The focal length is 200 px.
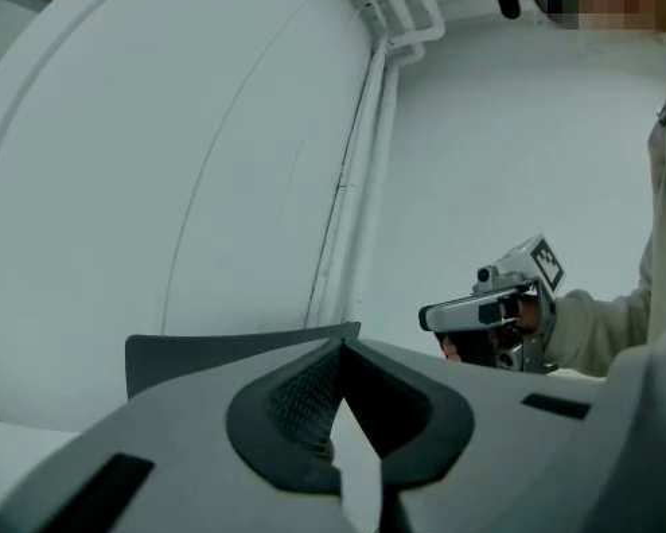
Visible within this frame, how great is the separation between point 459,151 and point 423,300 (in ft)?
3.031

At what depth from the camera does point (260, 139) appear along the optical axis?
533 mm

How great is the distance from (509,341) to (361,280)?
2.542 feet

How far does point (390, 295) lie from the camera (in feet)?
3.541

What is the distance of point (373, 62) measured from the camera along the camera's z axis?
2.862ft

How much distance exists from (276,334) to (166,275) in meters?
0.321

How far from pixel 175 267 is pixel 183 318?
0.135 metres

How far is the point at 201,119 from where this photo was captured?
0.385m

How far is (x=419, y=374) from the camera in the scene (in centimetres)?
6.7

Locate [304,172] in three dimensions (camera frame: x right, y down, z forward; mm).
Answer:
(-108, -347, 702)

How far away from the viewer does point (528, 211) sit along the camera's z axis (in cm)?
76.4

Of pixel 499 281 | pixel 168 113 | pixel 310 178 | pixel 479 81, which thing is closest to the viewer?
pixel 499 281

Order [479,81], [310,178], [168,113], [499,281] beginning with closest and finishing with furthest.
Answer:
[499,281] → [168,113] → [310,178] → [479,81]

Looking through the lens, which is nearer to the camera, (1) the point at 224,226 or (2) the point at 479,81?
(1) the point at 224,226

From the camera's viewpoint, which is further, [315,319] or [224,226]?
[315,319]

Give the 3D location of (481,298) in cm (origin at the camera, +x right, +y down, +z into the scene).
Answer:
(14.8, 3.5, 17.7)

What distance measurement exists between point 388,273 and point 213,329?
877mm

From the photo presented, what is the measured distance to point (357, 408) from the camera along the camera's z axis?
0.331 ft

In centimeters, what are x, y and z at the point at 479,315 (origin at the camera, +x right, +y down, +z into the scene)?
(14.5, 5.2, 17.5)

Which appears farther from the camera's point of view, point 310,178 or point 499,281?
point 310,178

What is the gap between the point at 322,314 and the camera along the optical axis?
778 millimetres

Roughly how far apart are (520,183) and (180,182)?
1448 mm

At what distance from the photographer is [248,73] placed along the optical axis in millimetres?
431
